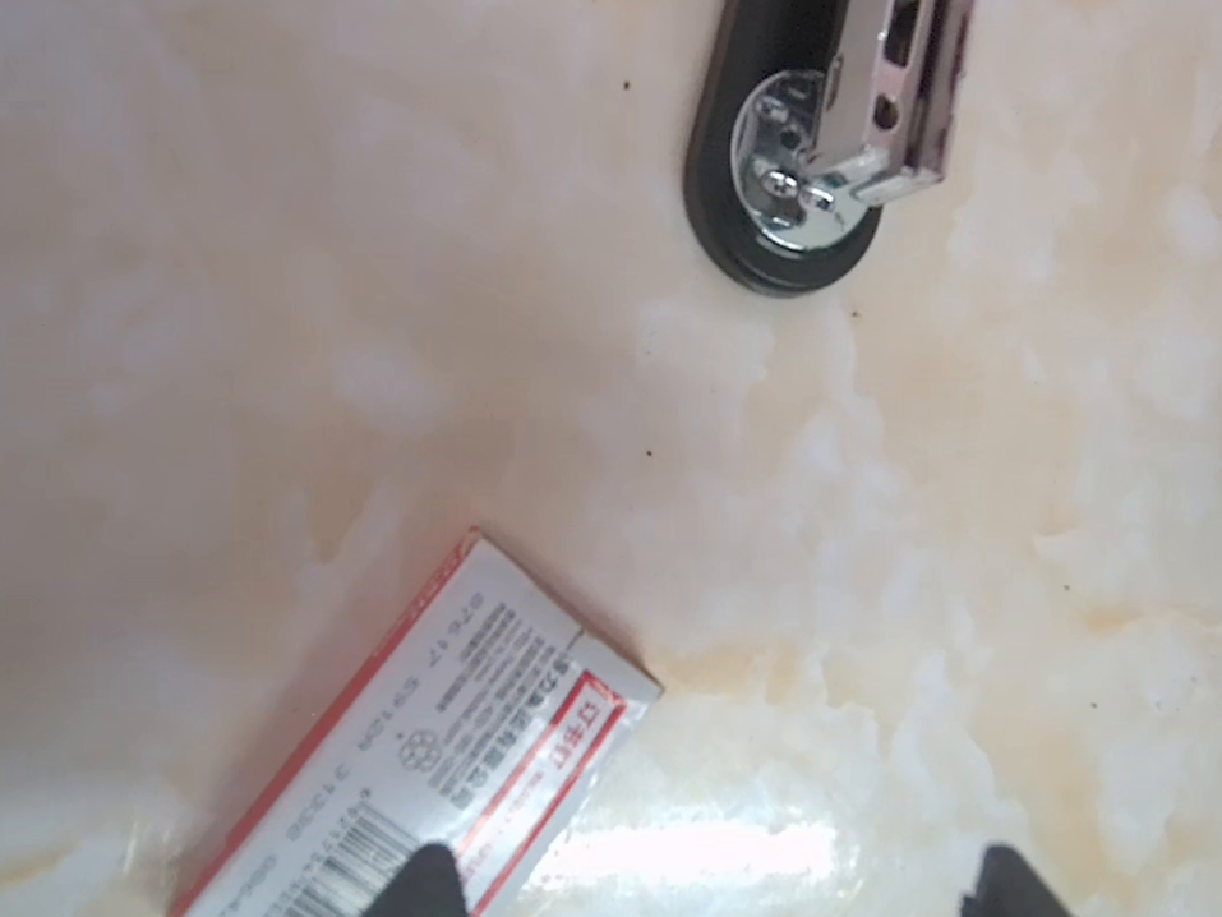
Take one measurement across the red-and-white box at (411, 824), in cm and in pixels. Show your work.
Real size: about 4.0 cm
Edge pixels: (305, 739), (506, 900)
Apparent size = sqrt((506 - 305)^2 + (900 - 739)^2) = 258 px
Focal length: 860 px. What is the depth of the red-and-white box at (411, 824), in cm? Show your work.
Distance = focal length * real size / apparent size = 860 * 4.0 / 258 = 13.3 cm
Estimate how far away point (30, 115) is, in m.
0.118
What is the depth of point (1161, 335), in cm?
19.3
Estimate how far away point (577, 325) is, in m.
0.146
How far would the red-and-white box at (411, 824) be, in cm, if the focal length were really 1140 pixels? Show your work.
Distance = focal length * real size / apparent size = 1140 * 4.0 / 258 = 17.7 cm
